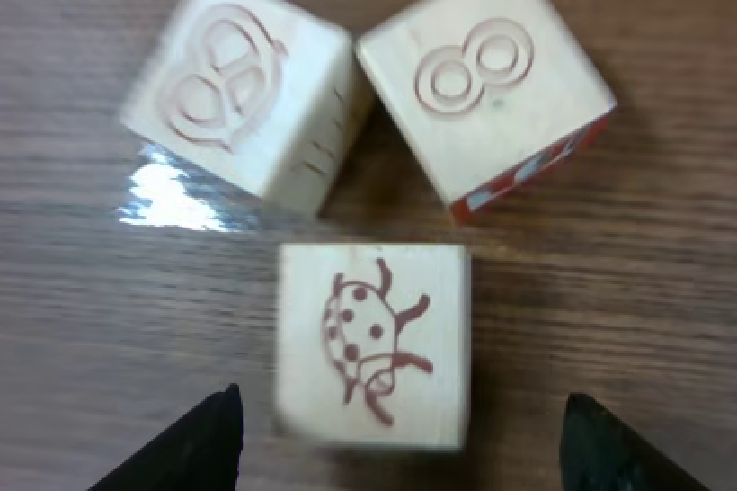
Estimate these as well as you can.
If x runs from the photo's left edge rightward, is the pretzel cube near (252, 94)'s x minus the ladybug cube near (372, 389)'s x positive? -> no
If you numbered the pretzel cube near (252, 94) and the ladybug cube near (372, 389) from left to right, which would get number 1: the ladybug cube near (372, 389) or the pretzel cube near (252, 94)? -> the pretzel cube
